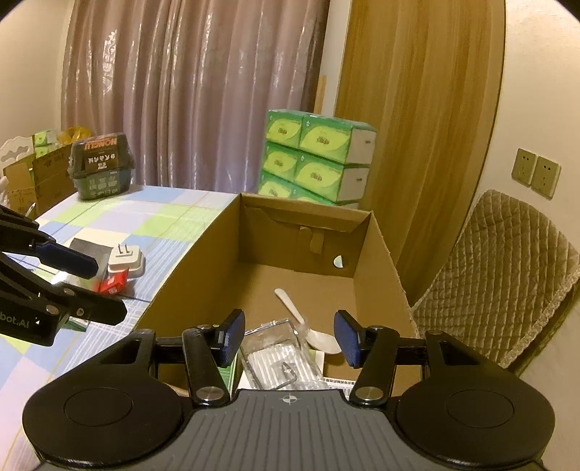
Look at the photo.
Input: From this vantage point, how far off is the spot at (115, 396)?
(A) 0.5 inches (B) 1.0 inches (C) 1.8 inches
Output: C
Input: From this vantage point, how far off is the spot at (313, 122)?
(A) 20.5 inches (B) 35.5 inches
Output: A
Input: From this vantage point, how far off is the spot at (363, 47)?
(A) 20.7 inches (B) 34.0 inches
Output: A
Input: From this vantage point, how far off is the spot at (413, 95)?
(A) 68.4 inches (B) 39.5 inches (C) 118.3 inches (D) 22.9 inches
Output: D
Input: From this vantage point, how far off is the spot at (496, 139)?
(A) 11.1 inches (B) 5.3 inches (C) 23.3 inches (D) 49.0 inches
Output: C
